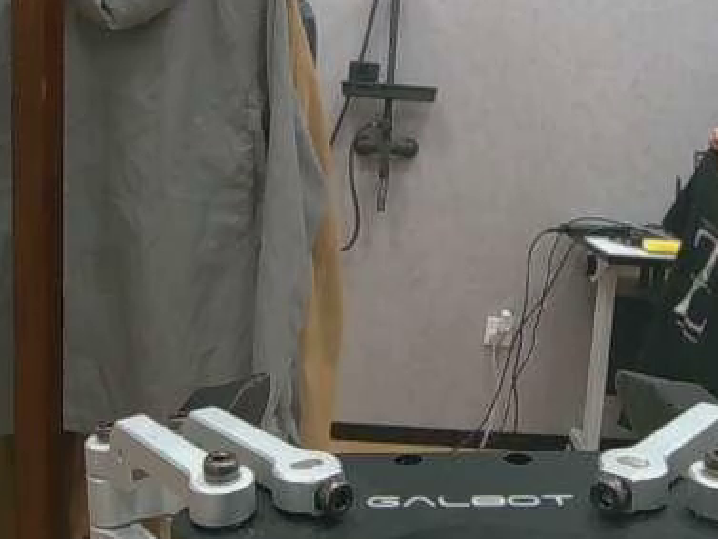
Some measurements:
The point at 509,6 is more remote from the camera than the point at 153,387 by 1.26 m.
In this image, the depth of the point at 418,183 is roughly 2.27 m.
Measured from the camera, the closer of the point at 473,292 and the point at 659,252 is the point at 659,252.
